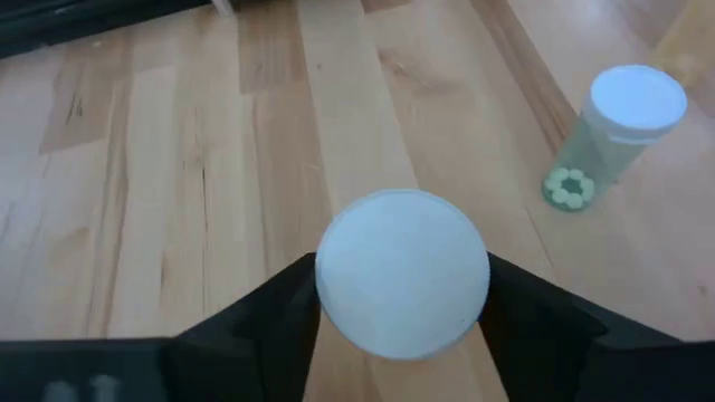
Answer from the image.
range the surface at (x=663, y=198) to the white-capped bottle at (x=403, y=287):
14.1 cm
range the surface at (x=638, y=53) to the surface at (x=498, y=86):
7.7 cm
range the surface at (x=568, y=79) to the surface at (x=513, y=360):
16.9 cm
